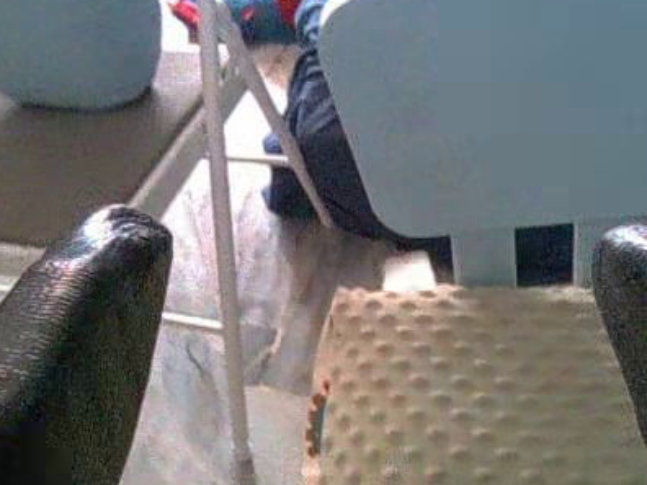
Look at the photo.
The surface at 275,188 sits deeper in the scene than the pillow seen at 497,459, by 0.69 metres.
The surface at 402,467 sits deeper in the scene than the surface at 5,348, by 0.35 metres.
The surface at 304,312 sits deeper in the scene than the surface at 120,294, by 0.94 metres.
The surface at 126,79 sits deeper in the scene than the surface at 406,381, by 0.31 metres.
